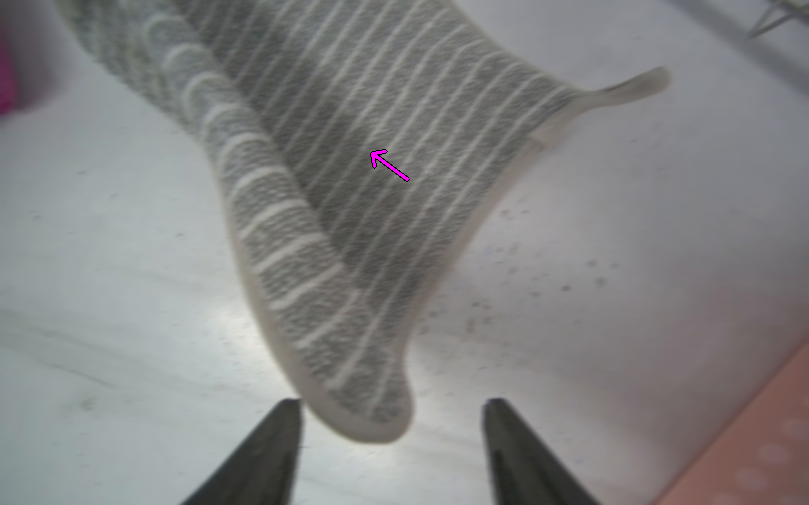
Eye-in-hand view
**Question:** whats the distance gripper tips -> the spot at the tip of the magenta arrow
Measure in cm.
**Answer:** Measured at the fingertips, my distance to the spot at the tip of the magenta arrow is 11.9 cm.

